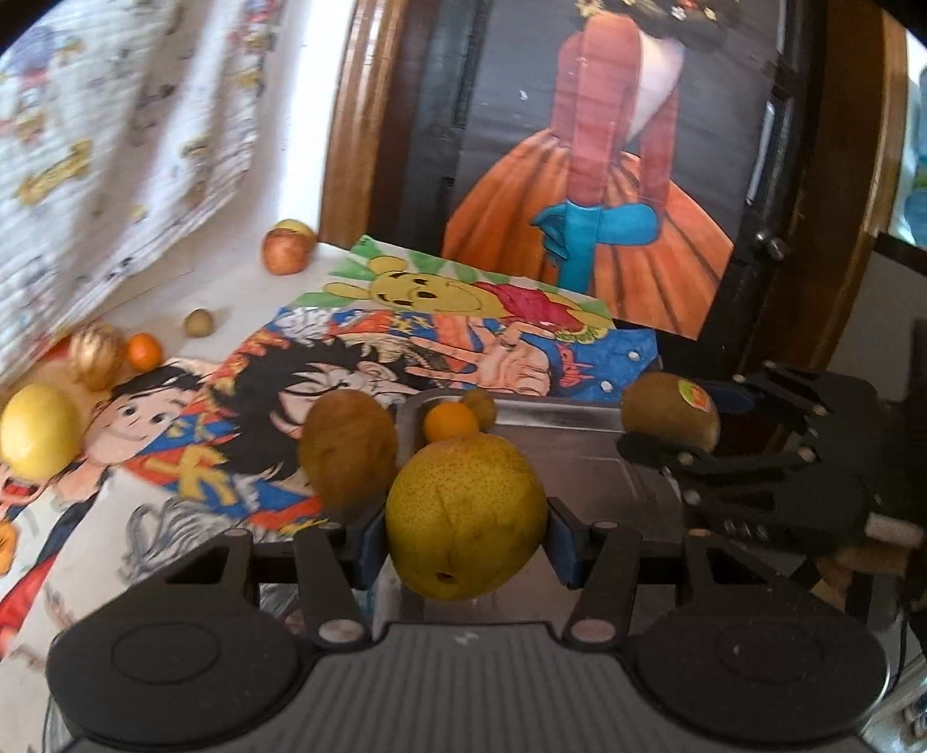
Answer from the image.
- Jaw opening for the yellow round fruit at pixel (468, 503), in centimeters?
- 5.0 centimeters
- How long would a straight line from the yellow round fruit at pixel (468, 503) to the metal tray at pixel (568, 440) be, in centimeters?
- approx 18.4 centimeters
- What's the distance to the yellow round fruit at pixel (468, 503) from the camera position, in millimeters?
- 119 millimeters or so.
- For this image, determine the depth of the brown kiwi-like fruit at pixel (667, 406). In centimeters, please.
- Looks like 21.7 centimeters.
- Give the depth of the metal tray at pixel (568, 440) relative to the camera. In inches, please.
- 11.4 inches, roughly.
